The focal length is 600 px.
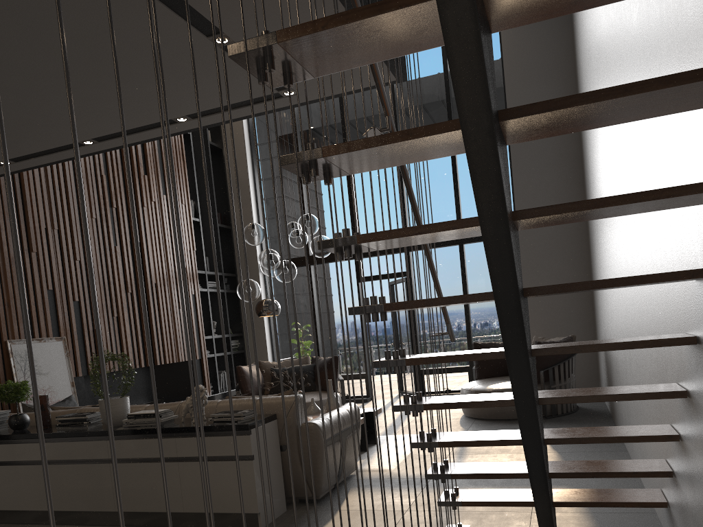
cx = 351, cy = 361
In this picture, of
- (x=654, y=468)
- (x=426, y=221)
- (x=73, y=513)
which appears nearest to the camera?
(x=654, y=468)

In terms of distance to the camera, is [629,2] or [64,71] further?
[629,2]

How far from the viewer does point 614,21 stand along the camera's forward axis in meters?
3.66

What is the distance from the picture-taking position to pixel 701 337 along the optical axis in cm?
202

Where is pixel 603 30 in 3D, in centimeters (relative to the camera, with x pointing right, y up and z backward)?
(183, 241, -437)

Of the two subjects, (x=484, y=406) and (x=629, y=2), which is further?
(x=629, y=2)

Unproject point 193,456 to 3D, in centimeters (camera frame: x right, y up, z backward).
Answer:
(-106, -64, -402)

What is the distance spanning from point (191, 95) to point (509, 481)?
3.35 metres

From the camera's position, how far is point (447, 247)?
9.45 metres

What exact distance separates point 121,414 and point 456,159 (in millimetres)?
6866

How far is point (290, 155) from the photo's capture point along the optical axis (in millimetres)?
1740

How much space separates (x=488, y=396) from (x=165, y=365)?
6.75 meters

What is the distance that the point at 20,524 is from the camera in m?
4.60

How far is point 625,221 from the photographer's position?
3940 millimetres

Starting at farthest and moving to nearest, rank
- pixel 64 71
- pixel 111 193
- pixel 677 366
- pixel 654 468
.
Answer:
1. pixel 111 193
2. pixel 654 468
3. pixel 677 366
4. pixel 64 71

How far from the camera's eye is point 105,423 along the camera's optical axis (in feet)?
14.4

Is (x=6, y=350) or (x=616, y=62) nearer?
(x=616, y=62)

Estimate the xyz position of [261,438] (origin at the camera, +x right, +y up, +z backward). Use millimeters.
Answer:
(-601, -512, -4001)

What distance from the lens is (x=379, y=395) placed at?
10.6 metres

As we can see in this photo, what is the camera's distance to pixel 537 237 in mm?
8751

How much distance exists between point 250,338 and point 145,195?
10.5 ft

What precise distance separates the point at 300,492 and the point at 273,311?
3072mm

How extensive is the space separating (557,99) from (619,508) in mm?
2873
